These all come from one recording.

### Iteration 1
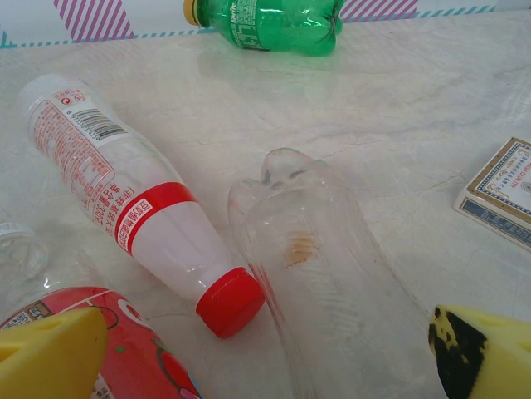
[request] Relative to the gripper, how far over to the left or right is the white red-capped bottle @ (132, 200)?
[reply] 2.6 inches to the left, approximately.

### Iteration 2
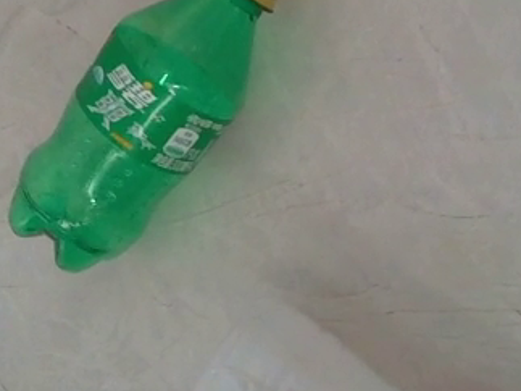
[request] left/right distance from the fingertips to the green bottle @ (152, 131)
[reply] Approximately 1.3 inches to the left.
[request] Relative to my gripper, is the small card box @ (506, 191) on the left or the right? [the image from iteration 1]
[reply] Right, I think.
